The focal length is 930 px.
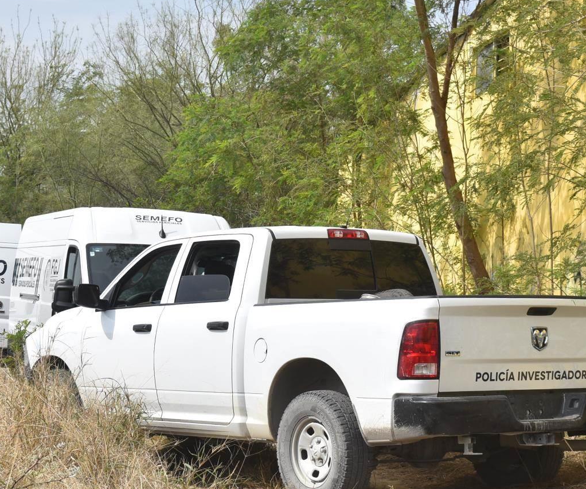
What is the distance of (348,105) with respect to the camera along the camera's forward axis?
15.8 meters

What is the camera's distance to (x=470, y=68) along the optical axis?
12973mm

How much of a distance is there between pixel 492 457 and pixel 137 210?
23.1 ft

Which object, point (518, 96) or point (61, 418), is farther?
point (518, 96)

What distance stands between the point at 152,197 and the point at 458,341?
2214cm

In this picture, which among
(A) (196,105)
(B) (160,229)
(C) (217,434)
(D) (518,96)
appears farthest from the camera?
(A) (196,105)

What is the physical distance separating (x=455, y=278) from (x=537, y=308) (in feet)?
27.9

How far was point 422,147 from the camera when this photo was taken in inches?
571

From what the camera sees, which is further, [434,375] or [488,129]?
[488,129]

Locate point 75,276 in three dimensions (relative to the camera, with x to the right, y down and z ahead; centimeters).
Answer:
(-293, 43, 1254)

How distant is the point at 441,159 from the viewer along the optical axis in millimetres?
13744

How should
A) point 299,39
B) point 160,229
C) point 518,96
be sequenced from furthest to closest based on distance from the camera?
point 299,39
point 160,229
point 518,96

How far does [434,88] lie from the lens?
42.1ft

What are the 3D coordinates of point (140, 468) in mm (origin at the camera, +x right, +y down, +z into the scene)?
(-927, 1357, 5623)

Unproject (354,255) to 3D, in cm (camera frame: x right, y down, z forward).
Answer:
(50, 9, 755)

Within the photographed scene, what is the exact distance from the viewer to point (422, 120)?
14.1 metres

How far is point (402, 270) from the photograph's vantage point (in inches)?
304

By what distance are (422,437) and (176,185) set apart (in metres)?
18.5

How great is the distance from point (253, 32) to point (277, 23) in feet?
1.89

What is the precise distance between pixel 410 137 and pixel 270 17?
21.3ft

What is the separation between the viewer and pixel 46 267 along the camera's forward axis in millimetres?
13472

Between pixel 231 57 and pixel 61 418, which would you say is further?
pixel 231 57

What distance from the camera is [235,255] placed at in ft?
24.6
